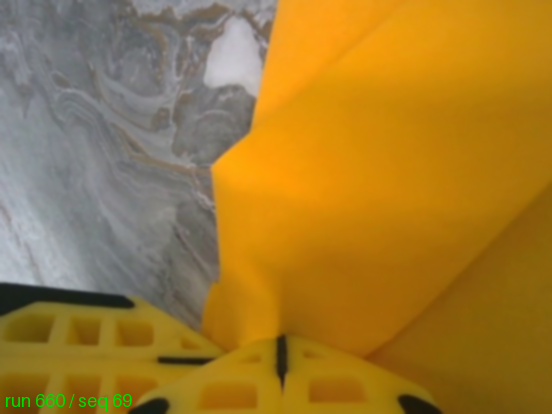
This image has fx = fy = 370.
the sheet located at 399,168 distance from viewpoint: 7.0 cm.
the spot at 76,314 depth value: 9.9 cm.
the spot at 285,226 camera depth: 8.9 cm.
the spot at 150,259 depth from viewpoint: 12.8 cm.
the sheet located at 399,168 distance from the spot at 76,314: 9.1 cm.
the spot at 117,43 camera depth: 12.1 cm.
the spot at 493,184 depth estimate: 6.1 cm.
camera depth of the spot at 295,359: 7.6 cm.
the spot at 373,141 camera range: 7.3 cm.
